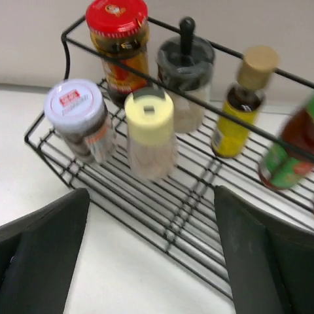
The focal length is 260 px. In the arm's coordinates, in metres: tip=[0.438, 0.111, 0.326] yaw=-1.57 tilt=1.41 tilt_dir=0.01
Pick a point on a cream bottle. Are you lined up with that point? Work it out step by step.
Cream bottle: at (150, 133)
Going straight down, the gripper lands at: (166, 267)
Gap right in the image: about -0.006 m
Gap up in the image: about 0.082 m
Image right, in the arm's axes = (cos(yaw), sin(yaw)) = (cos(-1.57), sin(-1.57)) = (0.001, -1.000)
Image up, in the arm's axes = (-sin(yaw), cos(yaw)) = (1.000, 0.001)
Move = gap right * image right + gap up * image up = -0.006 * (0.001, -1.000) + 0.082 * (1.000, 0.001) = (0.082, 0.006) m
New position = tip + move = (0.438, 0.111) + (0.082, 0.006) = (0.520, 0.117) m
Distance to move = sqrt(0.082^2 + 0.006^2) = 0.082 m
Lined up (within 0.02 m)? 0.082 >= 0.02, so no
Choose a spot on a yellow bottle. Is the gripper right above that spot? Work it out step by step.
Yellow bottle: at (241, 108)
Going straight down, the gripper lands at: (166, 267)
Gap right in the image: about 0.079 m
Gap up in the image: about 0.103 m
Image right, in the arm's axes = (cos(yaw), sin(yaw)) = (cos(-1.57), sin(-1.57)) = (0.001, -1.000)
Image up, in the arm's axes = (-sin(yaw), cos(yaw)) = (1.000, 0.001)
Move = gap right * image right + gap up * image up = 0.079 * (0.001, -1.000) + 0.103 * (1.000, 0.001) = (0.103, -0.079) m
New position = tip + move = (0.438, 0.111) + (0.103, -0.079) = (0.541, 0.032) m
Distance to move = sqrt(0.103^2 + (-0.079)^2) = 0.130 m
Lined up (within 0.02 m)? 0.130 >= 0.02, so no
